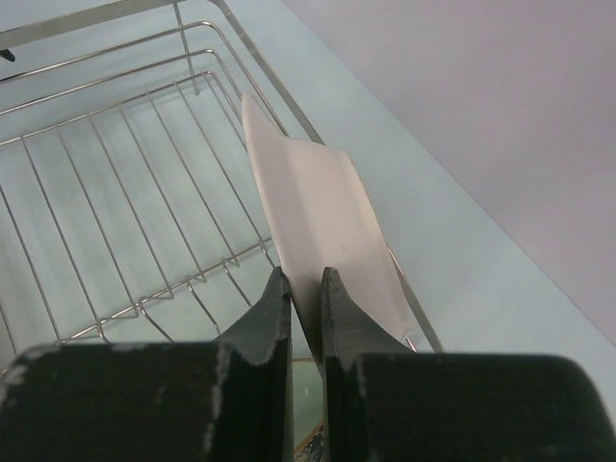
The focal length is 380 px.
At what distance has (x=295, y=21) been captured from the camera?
1.502 feet

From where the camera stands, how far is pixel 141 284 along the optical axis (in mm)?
342

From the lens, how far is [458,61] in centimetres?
32.7

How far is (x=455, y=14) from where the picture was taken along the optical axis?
0.304 meters

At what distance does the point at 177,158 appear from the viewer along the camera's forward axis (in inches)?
15.24

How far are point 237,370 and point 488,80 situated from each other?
35.3cm

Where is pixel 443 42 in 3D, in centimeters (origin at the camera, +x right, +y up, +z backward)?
(11.7, 16.5, -32.7)

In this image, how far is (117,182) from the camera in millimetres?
370

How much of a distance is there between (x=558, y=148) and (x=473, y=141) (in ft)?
0.262

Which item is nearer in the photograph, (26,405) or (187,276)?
(26,405)

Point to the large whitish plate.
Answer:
[318, 213]

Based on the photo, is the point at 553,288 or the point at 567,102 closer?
the point at 567,102

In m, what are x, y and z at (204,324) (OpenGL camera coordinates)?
(-0.096, -0.085, -0.338)

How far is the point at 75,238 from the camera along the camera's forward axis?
34.8cm

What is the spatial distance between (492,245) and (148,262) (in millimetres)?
351

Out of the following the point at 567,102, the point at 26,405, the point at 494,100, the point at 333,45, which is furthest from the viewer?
the point at 333,45

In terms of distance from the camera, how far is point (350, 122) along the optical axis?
16.79 inches

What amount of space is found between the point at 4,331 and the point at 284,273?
0.327 m
